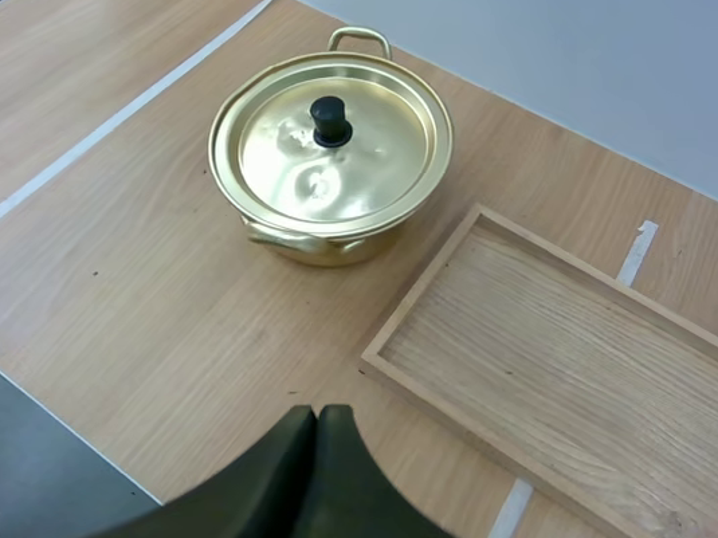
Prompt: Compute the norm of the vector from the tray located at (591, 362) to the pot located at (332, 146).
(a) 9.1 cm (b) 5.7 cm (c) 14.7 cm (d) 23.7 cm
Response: d

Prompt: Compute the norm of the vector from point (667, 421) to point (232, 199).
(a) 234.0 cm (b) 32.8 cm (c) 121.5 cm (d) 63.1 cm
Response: b

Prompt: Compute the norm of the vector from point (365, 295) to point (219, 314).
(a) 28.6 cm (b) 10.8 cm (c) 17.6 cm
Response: b

